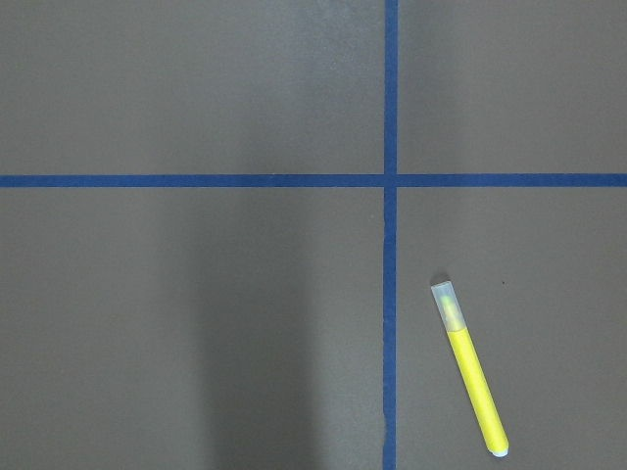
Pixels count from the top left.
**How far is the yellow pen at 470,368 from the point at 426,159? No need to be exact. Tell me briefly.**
Just about 6in.

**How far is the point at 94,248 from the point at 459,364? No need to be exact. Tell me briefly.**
Just about 12in.

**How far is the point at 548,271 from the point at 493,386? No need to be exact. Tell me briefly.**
Just about 4in.

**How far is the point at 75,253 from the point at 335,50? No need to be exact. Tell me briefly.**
Just about 11in.

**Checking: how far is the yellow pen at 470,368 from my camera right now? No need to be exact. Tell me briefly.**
Estimated at 13in.

